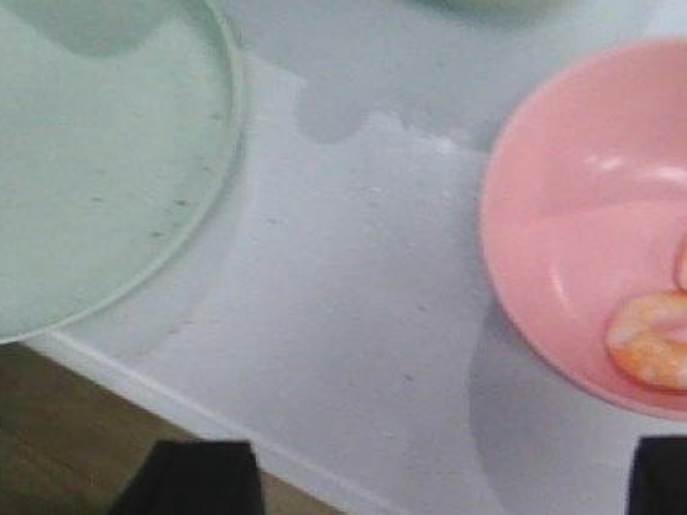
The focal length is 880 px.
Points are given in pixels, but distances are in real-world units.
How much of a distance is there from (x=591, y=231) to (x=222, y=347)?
147 millimetres

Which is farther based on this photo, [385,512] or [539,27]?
[539,27]

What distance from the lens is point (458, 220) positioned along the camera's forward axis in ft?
1.14

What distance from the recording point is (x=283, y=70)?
38.0cm

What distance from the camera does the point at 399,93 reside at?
369 mm

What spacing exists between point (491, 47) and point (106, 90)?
162 mm

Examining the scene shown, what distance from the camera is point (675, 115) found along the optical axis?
0.32 meters

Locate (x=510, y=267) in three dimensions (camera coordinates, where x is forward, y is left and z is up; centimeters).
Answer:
(29.9, -5.7, -0.3)

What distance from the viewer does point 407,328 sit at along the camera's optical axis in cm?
33.4

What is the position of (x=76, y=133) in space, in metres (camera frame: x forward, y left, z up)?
(0.375, 0.109, 0.051)

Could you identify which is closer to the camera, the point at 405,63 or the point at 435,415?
the point at 435,415

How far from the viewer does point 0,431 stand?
1171 millimetres

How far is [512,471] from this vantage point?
0.31 m

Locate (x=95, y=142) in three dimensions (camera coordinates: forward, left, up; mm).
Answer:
(372, 100, 47)

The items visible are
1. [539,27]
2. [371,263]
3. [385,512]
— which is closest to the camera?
[385,512]

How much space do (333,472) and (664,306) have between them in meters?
0.14

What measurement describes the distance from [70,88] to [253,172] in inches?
3.44

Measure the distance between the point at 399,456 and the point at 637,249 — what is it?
0.12 m

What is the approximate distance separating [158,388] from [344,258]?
8.4 centimetres

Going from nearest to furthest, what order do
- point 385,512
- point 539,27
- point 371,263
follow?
point 385,512 < point 371,263 < point 539,27

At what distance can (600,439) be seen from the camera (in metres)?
0.31

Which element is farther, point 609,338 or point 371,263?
point 371,263

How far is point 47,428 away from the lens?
116.2cm
